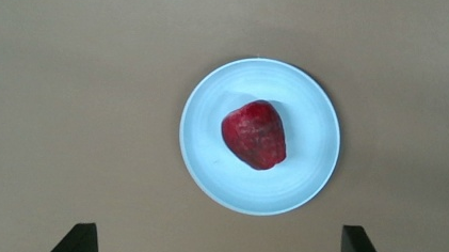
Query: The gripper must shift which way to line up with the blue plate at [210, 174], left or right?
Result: The answer is left.
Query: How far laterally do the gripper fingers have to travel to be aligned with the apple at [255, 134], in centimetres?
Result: Something like 2.1 cm right.
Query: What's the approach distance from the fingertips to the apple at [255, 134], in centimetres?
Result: Looks like 30.1 cm.
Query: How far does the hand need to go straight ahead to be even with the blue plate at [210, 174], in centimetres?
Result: Close to 37.1 cm.
